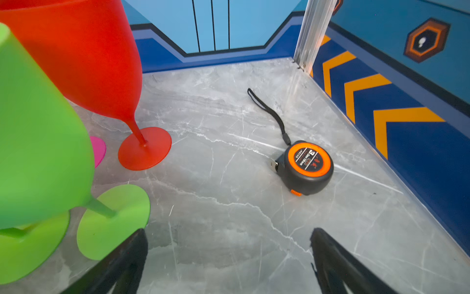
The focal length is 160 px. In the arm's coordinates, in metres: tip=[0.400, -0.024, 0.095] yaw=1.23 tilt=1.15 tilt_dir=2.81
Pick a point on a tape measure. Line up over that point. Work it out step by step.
Tape measure: at (306, 166)
Going straight down, the gripper lands at: (229, 256)
Offset right in the image ~ 0.086 m
Offset up in the image ~ 0.073 m
Image right, in the arm's axes = (cos(yaw), sin(yaw)) = (cos(1.23), sin(1.23)) = (0.334, 0.942)
Image up, in the arm's axes = (-sin(yaw), cos(yaw)) = (-0.942, 0.334)
Move = offset right * image right + offset up * image up = 0.086 * (0.334, 0.942) + 0.073 * (-0.942, 0.334) = (-0.040, 0.105) m
Goal = tip + move = (0.400, -0.024) + (-0.040, 0.105) = (0.360, 0.081) m
Distance to move = sqrt((-0.040)**2 + 0.105**2) = 0.112 m
Lined up already (within 0.02 m)? 0.112 >= 0.02, so no
